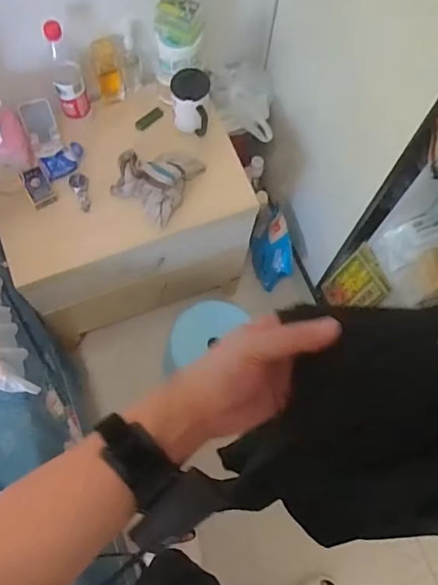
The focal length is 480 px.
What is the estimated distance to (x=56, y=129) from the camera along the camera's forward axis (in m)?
1.148

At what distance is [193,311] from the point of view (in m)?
1.323

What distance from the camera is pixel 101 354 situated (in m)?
1.435

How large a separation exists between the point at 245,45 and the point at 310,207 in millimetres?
424

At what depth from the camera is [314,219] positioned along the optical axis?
4.529ft

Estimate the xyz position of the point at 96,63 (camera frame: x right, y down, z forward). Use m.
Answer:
(-0.275, -0.493, 1.112)

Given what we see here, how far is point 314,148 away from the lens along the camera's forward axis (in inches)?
49.59

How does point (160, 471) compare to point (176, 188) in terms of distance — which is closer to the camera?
point (160, 471)

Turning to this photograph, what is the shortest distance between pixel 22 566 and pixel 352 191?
3.678 ft

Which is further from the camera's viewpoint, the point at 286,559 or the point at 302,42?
the point at 286,559

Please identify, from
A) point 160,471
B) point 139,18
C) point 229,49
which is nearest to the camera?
point 160,471

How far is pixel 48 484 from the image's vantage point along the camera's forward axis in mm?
323

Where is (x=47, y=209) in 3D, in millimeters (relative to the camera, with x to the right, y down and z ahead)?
(-392, -186, 1088)

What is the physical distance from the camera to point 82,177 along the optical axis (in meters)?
1.111

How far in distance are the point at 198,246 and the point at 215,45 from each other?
0.478 metres

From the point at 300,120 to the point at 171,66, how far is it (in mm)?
331

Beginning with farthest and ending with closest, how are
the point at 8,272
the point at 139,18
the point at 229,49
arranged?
1. the point at 229,49
2. the point at 139,18
3. the point at 8,272

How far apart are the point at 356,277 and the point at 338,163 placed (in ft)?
1.079

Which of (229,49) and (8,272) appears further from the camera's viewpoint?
(229,49)

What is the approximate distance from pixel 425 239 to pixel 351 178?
8.74 inches

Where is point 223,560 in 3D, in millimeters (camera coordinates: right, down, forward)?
(16, 776, 1290)

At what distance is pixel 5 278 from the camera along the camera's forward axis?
3.338ft

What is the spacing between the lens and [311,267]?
148.3cm
